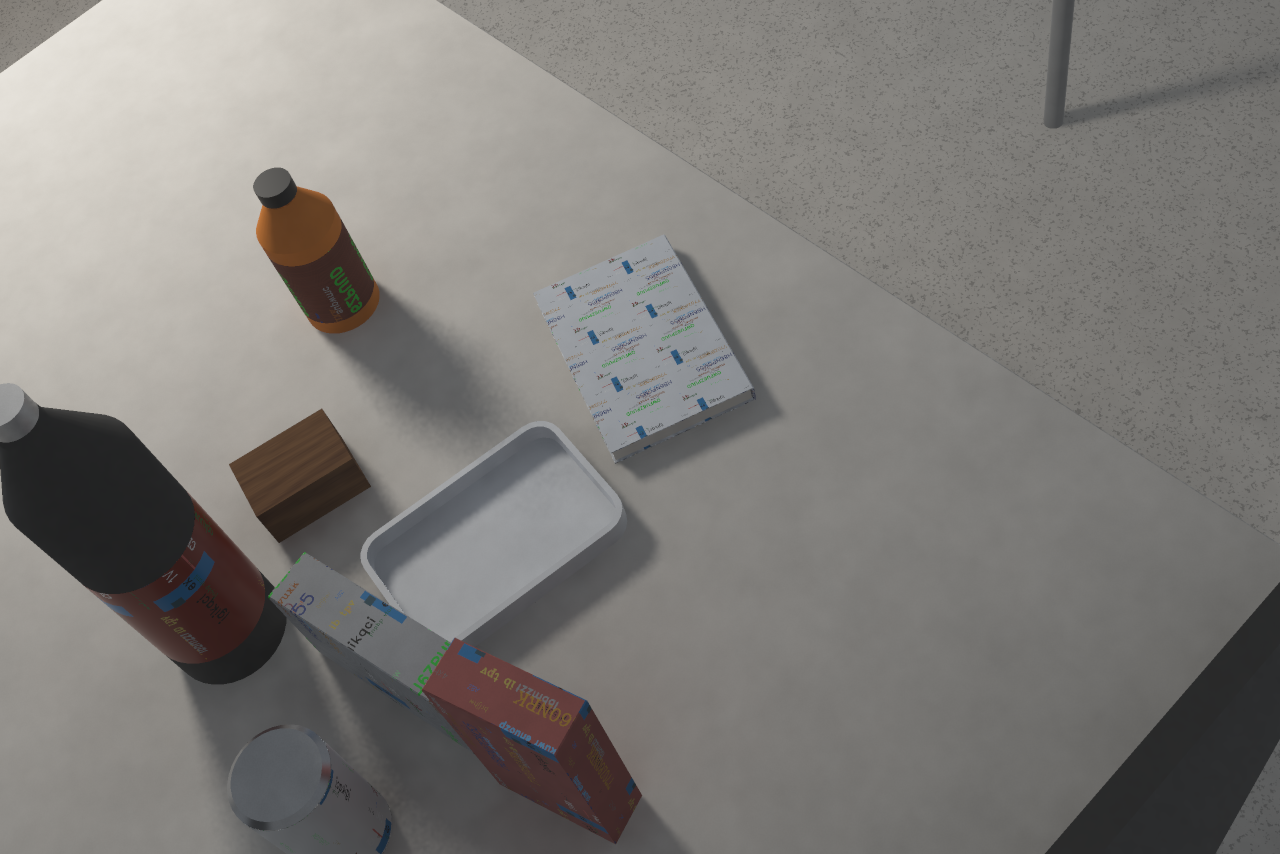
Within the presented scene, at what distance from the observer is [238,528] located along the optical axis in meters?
1.111

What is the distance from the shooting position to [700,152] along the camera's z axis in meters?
2.159

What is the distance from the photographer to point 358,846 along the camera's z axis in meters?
0.914

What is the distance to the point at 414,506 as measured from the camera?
106.8 centimetres

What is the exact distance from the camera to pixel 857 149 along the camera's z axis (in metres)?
2.106

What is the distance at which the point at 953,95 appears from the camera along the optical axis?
212.7 centimetres

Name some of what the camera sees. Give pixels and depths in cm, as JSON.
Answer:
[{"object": "tray", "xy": [495, 535], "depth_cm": 106.1}, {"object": "box", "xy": [534, 738], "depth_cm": 78.9}]

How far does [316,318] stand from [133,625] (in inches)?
12.71

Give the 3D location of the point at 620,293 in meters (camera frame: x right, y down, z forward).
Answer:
(-0.016, -0.107, 1.144)

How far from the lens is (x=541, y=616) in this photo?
1022 millimetres

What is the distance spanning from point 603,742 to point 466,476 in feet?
0.987

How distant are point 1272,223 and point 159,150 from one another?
1.413m

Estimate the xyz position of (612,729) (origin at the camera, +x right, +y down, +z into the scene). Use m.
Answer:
(-0.019, 0.205, 0.967)

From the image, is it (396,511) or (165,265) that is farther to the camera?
(165,265)

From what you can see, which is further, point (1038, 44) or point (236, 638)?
point (1038, 44)

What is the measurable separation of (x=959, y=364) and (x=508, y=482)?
352 millimetres

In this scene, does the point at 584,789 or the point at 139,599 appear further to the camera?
the point at 139,599

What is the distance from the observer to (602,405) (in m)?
1.089
